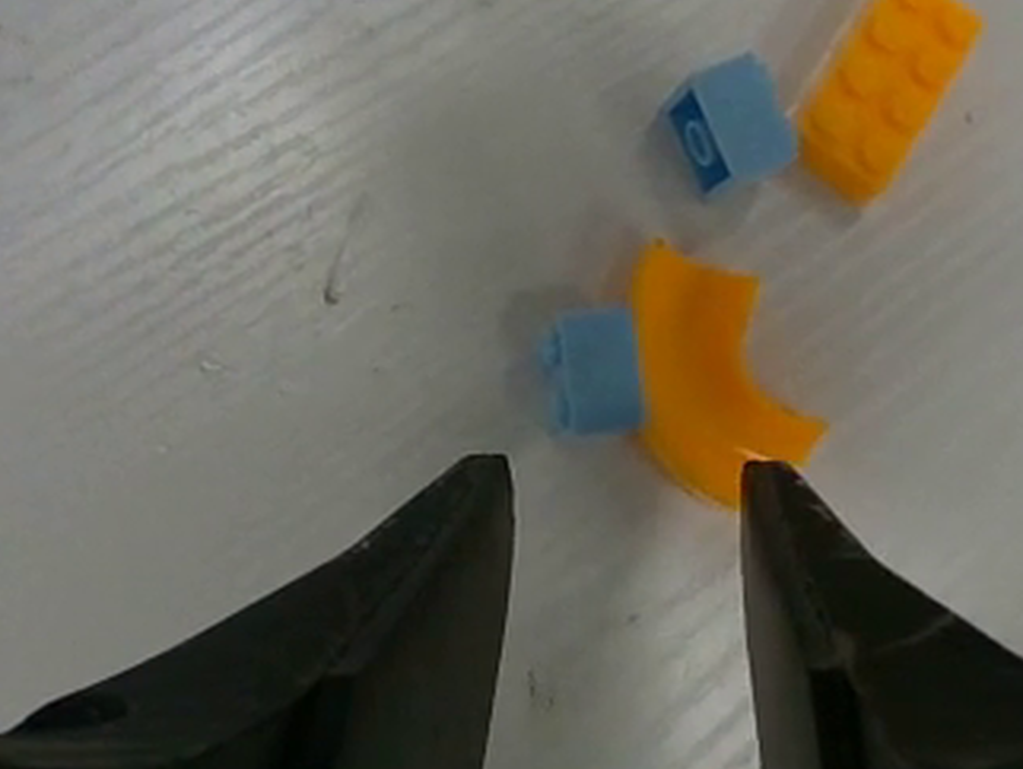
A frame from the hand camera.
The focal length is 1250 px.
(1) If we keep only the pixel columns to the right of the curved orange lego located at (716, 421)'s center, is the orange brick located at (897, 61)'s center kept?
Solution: yes
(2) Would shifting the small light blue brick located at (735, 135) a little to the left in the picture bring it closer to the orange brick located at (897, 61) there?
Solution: no
